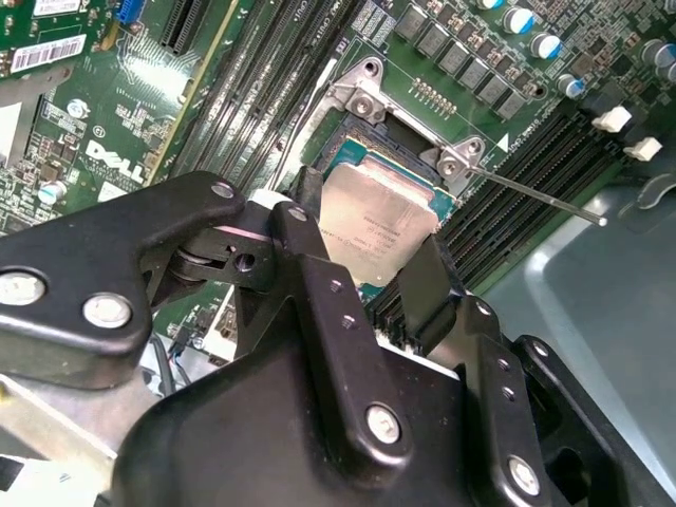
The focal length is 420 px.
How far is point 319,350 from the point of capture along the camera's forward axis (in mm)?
71

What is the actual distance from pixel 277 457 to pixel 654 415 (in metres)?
0.137

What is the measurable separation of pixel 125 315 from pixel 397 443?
44 millimetres

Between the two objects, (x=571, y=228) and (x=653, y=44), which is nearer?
(x=653, y=44)

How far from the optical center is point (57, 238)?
2.63 inches

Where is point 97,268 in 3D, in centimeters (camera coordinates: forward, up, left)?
(6.6, -0.3, 3.8)

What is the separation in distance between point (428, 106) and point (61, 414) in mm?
161

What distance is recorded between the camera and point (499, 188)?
18.9cm

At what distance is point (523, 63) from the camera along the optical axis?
162mm

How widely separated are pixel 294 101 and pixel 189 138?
0.159 feet

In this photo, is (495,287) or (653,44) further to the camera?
(495,287)

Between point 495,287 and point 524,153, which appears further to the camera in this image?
point 495,287

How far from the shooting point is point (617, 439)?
0.091 metres

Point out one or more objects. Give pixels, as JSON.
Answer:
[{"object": "thin lever", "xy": [539, 196]}]

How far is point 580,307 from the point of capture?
17.7 centimetres

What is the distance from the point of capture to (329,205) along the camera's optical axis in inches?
5.64

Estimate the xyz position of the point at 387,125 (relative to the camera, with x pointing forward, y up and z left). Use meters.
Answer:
(0.176, 0.053, -0.021)

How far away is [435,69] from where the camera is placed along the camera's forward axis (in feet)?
0.540
